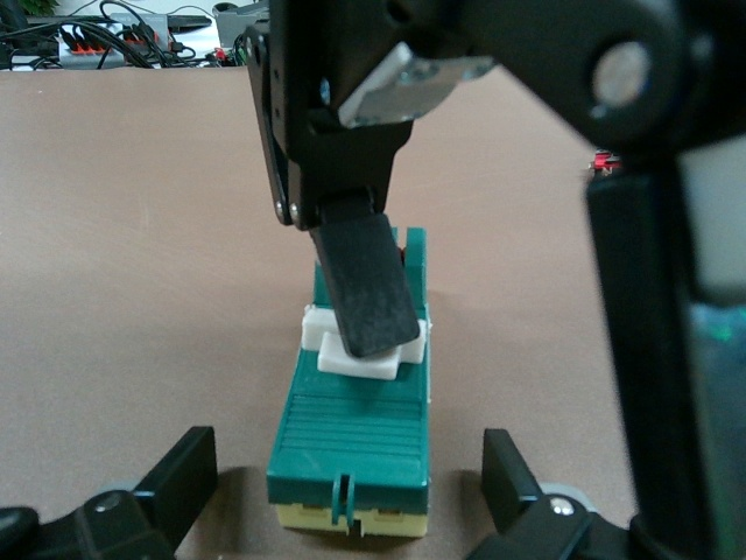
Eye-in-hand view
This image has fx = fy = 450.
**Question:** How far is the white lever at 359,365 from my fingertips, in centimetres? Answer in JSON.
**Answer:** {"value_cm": 4.8}

